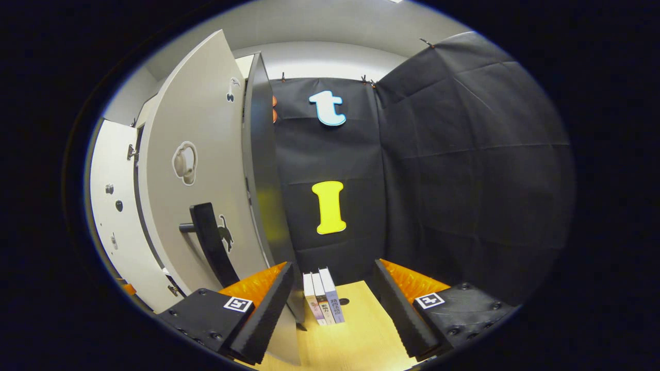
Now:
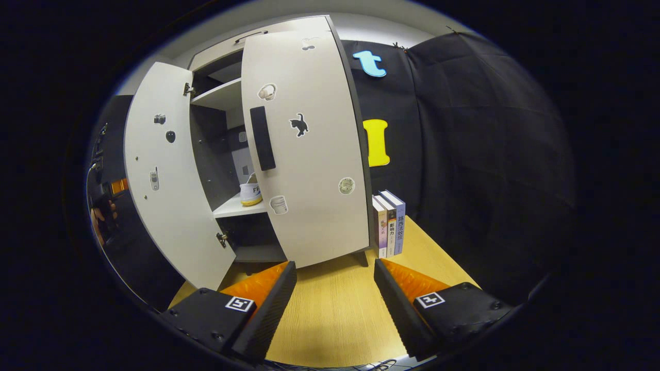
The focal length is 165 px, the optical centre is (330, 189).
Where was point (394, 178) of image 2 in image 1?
[350, 244]
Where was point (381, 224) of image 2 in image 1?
[311, 305]
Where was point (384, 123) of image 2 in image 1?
[340, 185]
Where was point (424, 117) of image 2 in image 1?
[388, 170]
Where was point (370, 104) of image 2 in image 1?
[323, 162]
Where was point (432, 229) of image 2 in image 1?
hidden
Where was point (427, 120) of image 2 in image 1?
[391, 174]
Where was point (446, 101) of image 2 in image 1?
[413, 150]
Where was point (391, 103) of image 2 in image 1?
[350, 158]
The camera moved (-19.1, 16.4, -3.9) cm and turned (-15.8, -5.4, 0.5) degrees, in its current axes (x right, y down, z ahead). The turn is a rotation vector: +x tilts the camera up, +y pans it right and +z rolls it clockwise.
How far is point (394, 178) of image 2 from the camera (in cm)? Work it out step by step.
Same point in image 1: (350, 244)
Lens distortion: too large to triangulate
Depth: about 95.0 cm
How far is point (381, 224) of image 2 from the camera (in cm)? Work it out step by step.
Same point in image 1: (311, 305)
Lens distortion: too large to triangulate
Depth: about 53.7 cm
